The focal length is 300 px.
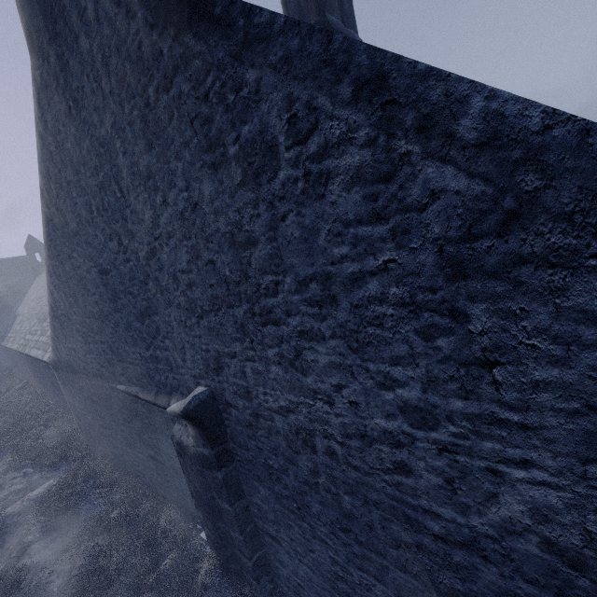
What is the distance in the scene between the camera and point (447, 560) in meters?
1.99

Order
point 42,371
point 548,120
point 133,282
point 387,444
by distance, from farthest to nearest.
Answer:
point 42,371 > point 133,282 > point 387,444 > point 548,120

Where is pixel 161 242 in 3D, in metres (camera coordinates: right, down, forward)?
(-1.56, -0.65, 3.42)

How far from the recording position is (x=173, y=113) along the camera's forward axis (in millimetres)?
2559

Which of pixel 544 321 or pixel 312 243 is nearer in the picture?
pixel 544 321

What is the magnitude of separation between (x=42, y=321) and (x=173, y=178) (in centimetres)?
1834

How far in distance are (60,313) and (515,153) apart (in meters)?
8.62

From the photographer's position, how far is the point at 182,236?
3066 millimetres

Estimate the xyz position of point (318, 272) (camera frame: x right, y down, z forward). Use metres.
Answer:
(0.13, -0.17, 1.99)

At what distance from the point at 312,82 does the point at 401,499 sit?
2715 mm

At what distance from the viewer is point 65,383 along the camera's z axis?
8.46m

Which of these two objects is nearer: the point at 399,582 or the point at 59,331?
the point at 399,582

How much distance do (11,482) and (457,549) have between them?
12.2 meters

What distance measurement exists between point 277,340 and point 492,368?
154cm

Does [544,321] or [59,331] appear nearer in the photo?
[544,321]

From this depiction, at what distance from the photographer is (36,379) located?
16000mm

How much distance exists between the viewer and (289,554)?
11.8 feet

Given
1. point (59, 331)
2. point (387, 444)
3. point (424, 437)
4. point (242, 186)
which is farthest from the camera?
point (59, 331)

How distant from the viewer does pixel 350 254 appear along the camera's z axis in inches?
70.4

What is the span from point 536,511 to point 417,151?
1.87 meters

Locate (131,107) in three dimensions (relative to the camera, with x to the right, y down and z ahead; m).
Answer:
(-1.69, -1.93, 3.01)

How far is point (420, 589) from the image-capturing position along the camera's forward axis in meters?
2.24

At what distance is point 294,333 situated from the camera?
233cm
